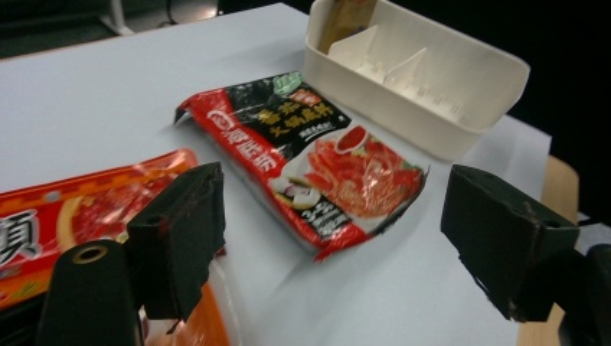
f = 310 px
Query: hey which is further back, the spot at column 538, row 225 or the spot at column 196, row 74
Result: spot at column 196, row 74
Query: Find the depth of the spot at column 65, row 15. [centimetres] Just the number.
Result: 157.2
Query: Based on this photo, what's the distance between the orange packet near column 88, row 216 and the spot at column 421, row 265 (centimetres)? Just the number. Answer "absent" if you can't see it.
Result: 23.6
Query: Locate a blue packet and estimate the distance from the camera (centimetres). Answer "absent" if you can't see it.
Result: absent
